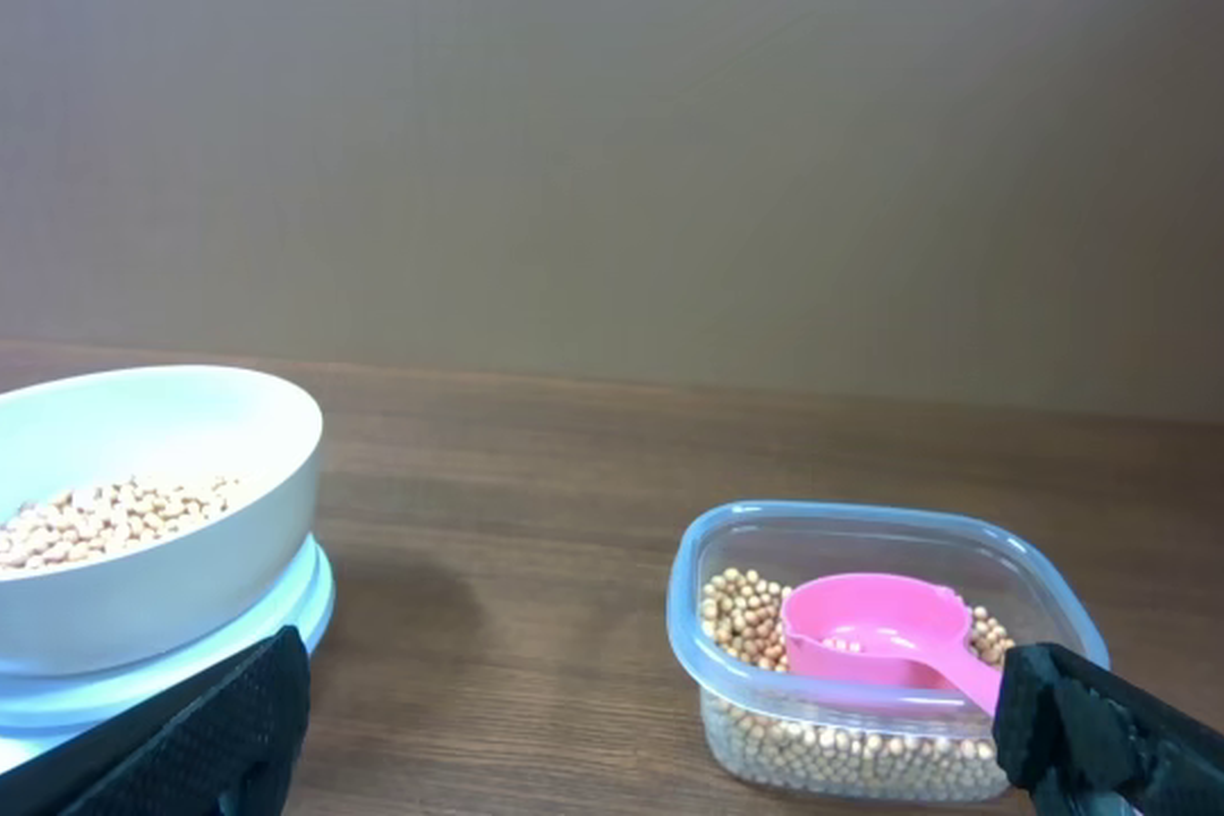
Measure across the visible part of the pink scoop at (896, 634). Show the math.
Physical size ~ 7.4 cm
Edge pixels: (782, 611), (966, 649)
Size in the image = sqrt((966 - 782)**2 + (649 - 611)**2) = 188 px
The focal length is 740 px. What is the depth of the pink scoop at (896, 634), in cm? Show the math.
Distance from the camera = focal length * physical size / size in the image = 740 * 7.4 / 188 = 29.1 cm
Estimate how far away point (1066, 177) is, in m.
0.549
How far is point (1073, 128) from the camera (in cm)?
53.4
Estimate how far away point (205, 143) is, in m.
0.568
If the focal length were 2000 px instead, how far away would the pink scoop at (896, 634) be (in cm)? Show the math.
Distance from the camera = focal length * physical size / size in the image = 2000 * 7.4 / 188 = 78.7 cm
